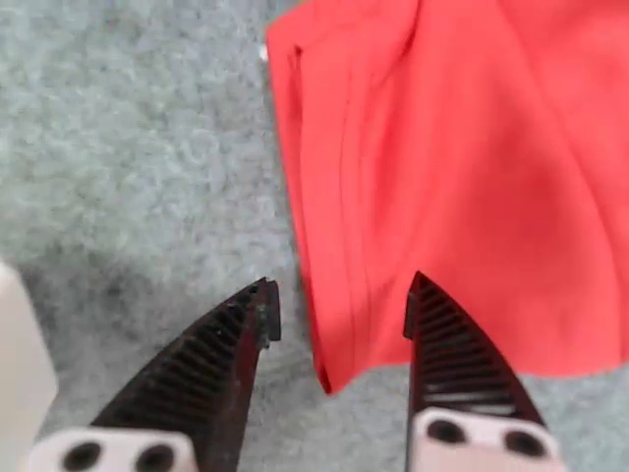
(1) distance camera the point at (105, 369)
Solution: ~14.8 centimeters
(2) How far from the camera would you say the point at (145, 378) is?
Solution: ~9.1 centimeters
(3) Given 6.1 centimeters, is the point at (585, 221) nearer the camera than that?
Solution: nope
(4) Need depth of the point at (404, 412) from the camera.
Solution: ~18.0 centimeters
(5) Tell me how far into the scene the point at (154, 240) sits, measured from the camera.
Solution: ~12.9 centimeters
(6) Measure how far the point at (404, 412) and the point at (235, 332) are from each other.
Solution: ~10.2 centimeters
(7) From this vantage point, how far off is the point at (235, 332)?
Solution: ~11.1 centimeters
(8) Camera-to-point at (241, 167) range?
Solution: ~12.4 centimeters
